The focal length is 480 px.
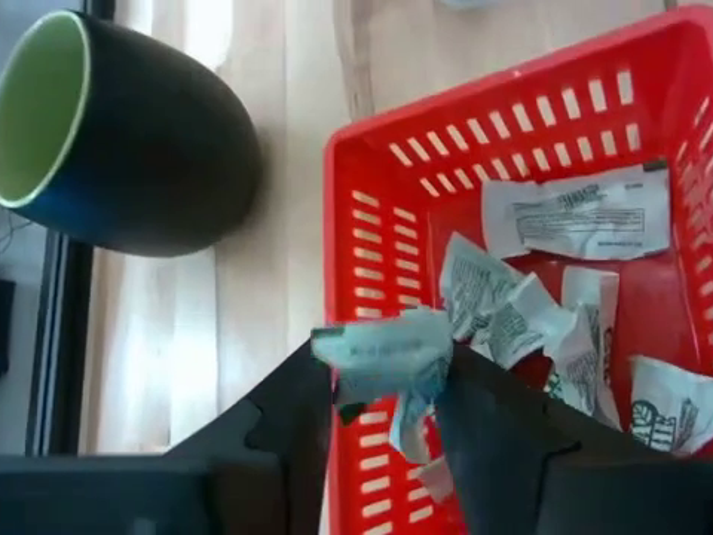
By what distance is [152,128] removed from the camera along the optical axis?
190 mm

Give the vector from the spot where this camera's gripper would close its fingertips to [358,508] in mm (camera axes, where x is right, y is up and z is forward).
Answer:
(-5, -54, 37)

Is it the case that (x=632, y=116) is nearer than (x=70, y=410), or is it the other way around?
(x=632, y=116)

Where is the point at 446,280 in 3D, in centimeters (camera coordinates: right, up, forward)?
(3.2, -0.5, 17.4)

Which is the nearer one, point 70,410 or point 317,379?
point 317,379

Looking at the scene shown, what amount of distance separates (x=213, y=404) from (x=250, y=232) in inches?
3.72

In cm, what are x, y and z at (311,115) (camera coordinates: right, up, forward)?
(-2.4, 8.0, 25.2)

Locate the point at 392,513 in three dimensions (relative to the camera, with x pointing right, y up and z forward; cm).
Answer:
(1.2, -8.1, 15.7)

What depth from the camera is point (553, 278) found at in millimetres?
170

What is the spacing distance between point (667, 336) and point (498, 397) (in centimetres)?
10.7

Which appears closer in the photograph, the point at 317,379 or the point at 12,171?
the point at 317,379

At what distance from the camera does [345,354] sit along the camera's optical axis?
3.39 inches

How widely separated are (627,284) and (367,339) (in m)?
0.11

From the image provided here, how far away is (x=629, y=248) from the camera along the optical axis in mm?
158

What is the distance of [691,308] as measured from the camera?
0.15 metres

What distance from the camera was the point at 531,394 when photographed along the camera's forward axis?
0.08 metres

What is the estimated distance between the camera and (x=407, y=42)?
22.8 centimetres

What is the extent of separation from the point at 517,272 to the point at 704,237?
0.176ft

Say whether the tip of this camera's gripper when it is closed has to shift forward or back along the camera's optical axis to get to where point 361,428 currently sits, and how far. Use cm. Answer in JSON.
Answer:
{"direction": "forward", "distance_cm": 4.5}

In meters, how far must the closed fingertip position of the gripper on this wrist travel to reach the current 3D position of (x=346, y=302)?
0.05

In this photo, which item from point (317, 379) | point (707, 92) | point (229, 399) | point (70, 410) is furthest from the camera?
point (70, 410)

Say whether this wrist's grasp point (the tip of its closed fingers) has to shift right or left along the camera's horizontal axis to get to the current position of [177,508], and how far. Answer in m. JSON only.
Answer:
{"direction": "left", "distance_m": 0.019}

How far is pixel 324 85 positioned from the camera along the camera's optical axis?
0.25 m

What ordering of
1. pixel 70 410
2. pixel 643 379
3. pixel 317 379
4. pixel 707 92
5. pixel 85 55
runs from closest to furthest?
1. pixel 317 379
2. pixel 707 92
3. pixel 643 379
4. pixel 85 55
5. pixel 70 410

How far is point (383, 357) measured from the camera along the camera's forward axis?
0.09 meters

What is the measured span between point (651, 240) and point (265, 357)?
0.17 metres

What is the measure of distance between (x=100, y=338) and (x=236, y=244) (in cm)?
13.6
